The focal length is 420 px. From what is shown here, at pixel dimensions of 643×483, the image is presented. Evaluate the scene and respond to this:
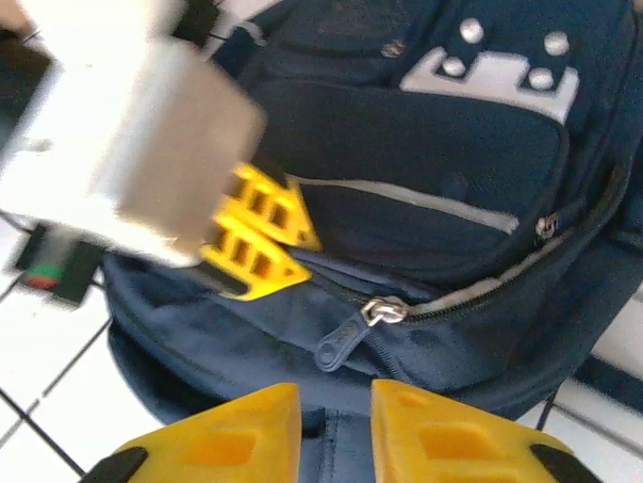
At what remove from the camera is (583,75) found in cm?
27.8

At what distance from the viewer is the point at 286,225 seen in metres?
0.175

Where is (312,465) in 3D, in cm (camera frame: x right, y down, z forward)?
(-0.5, 11.5, 21.3)

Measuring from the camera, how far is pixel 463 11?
32.8 centimetres

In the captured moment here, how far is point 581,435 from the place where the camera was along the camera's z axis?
0.248 metres

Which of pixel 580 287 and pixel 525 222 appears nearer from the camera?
pixel 525 222

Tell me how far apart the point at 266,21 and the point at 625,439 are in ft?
1.339

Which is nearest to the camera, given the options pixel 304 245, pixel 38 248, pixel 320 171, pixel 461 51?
pixel 38 248

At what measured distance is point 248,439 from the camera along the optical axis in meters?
0.069

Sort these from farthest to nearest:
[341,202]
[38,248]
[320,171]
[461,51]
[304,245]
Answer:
[461,51] → [320,171] → [341,202] → [304,245] → [38,248]

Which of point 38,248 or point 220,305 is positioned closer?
point 38,248

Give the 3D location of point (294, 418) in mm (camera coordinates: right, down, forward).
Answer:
(-6, 36, 86)

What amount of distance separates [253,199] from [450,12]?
263mm

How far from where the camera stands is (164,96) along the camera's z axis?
0.079 m

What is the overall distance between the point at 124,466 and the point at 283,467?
2.6 centimetres

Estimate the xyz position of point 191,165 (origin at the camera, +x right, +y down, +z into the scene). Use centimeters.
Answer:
(-2.7, -1.6, 8.7)

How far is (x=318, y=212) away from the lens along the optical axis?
0.214m

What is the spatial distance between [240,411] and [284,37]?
33.9 centimetres

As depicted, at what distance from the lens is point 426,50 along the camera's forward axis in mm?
313

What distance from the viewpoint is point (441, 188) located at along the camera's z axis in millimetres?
223

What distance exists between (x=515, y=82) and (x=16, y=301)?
1.378 ft

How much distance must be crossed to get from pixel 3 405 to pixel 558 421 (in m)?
0.381
